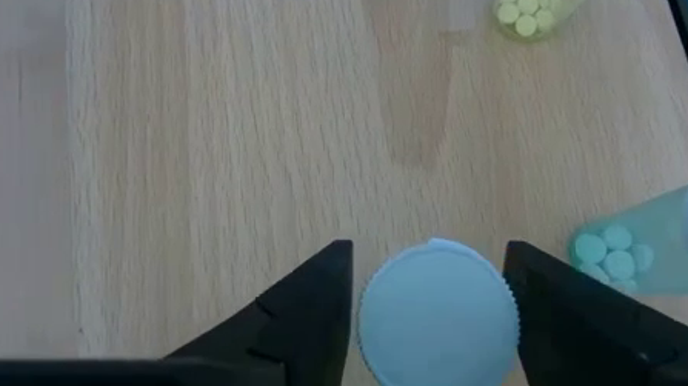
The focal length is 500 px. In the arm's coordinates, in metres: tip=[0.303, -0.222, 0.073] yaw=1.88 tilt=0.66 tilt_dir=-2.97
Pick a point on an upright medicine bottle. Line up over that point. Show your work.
Upright medicine bottle: pixel (437, 325)
Going straight down, the gripper lands at: (429, 270)
Gap right in the picture ≈ -0.004 m
Gap up in the picture ≈ -0.012 m
Picture right, in the arm's axes = (cos(yaw), sin(yaw)) = (cos(1.88), sin(1.88)) = (-0.304, 0.953)
Picture up, in the arm's axes = (-sin(yaw), cos(yaw)) = (-0.953, -0.304)
Move = gap right × picture right + gap up × picture up = -0.004 × (-0.304, 0.953) + (-0.012) × (-0.953, -0.304) = (0.013, 0.000) m
New position = tip + move = (0.303, -0.222) + (0.013, 0.000) = (0.316, -0.222) m
Length of the move = √(0.013² + 0.000²) = 0.013 m
Lined up already (within 0.02 m)? 0.013 < 0.02, so yes
